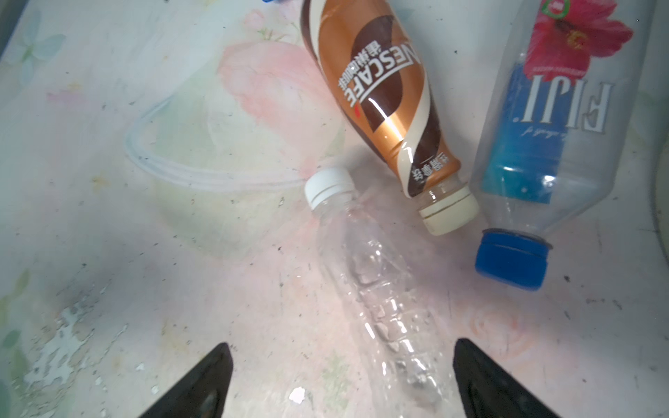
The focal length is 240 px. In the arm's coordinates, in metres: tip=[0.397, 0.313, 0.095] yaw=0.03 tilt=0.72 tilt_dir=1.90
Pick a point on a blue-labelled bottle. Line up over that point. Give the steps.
Blue-labelled bottle: pixel (570, 73)
Where the gripper would land: (365, 318)
Gap right in the image ≈ 0.109 m
Gap up in the image ≈ 0.116 m
Image right, in the arm's axes = (cos(yaw), sin(yaw)) = (cos(0.03), sin(0.03)) = (1.000, 0.030)
Image up, in the arm's axes = (-sin(yaw), cos(yaw)) = (-0.030, 1.000)
Move = gap right × image right + gap up × image up = 0.109 × (1.000, 0.030) + 0.116 × (-0.030, 1.000) = (0.106, 0.119) m
Goal = tip + move = (0.397, 0.313) + (0.106, 0.119) = (0.503, 0.432) m
Length of the move = √(0.106² + 0.119²) = 0.159 m
Lined up before moving (within 0.02 m)? 0.159 ≥ 0.02, so no
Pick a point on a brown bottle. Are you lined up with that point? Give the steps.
Brown bottle: pixel (356, 39)
Where the gripper would land: (365, 318)
Gap right in the image ≈ 0.009 m (measured in the arm's xy plane; from this camera angle, the point appears left of the landing spot)
Gap up in the image ≈ 0.152 m
Image right, in the arm's axes = (cos(yaw), sin(yaw)) = (cos(0.03), sin(0.03)) = (1.000, 0.030)
Image up, in the arm's axes = (-sin(yaw), cos(yaw)) = (-0.030, 1.000)
Move = gap right × image right + gap up × image up = 0.009 × (1.000, 0.030) + 0.152 × (-0.030, 1.000) = (0.004, 0.152) m
Goal = tip + move = (0.397, 0.313) + (0.004, 0.152) = (0.401, 0.465) m
Length of the move = √(0.004² + 0.152²) = 0.152 m
Lined up (within 0.02 m)? 0.152 ≥ 0.02, so no
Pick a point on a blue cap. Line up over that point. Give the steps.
Blue cap: pixel (512, 256)
Where the gripper would land: (365, 318)
Gap right in the image ≈ 0.080 m
Gap up in the image ≈ 0.037 m
Image right, in the arm's axes = (cos(yaw), sin(yaw)) = (cos(0.03), sin(0.03)) = (1.000, 0.030)
Image up, in the arm's axes = (-sin(yaw), cos(yaw)) = (-0.030, 1.000)
Move = gap right × image right + gap up × image up = 0.080 × (1.000, 0.030) + 0.037 × (-0.030, 1.000) = (0.079, 0.039) m
Goal = tip + move = (0.397, 0.313) + (0.079, 0.039) = (0.476, 0.352) m
Length of the move = √(0.079² + 0.039²) = 0.088 m
Lined up before moving (within 0.02 m)? 0.088 ≥ 0.02, so no
